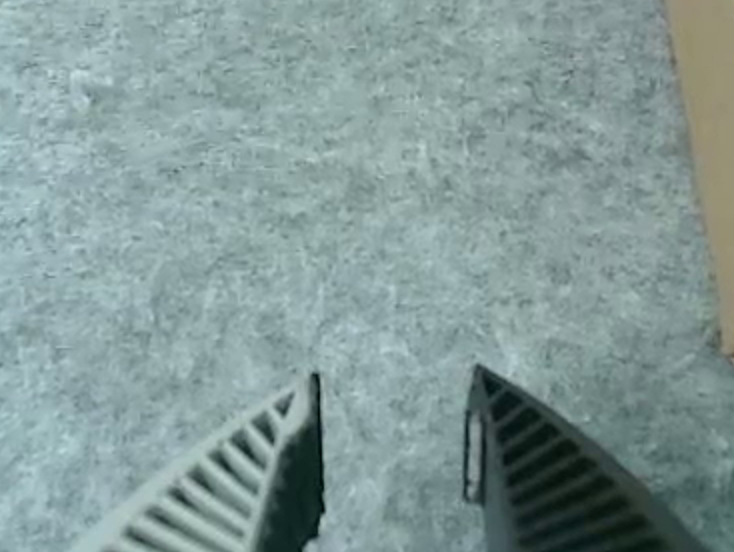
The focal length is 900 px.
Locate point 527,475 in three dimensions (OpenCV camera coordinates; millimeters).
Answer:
(22, 28, 125)

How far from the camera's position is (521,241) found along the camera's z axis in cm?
21.8

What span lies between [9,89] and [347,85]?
3.69 inches

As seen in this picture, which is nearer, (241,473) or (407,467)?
(241,473)

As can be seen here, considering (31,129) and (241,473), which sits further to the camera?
(31,129)

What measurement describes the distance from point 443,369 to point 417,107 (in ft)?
0.251

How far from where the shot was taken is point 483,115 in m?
0.238

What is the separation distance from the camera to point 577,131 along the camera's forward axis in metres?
0.235

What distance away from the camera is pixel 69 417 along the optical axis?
0.206 metres

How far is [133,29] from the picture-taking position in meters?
0.264

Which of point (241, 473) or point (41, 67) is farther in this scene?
point (41, 67)

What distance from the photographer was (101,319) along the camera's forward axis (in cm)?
21.8

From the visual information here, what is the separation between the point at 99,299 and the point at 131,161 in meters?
0.041

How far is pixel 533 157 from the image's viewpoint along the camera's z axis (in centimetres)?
23.1

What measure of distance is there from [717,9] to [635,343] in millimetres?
88

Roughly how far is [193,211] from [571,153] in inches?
3.87

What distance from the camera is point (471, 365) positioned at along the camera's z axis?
0.202 m

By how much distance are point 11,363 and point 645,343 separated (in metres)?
0.145

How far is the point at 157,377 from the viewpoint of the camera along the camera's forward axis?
20.9 cm

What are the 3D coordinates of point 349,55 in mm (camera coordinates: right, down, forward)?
(-5, -62, 252)

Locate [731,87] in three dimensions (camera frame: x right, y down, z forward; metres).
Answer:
(0.086, -0.045, 0.208)
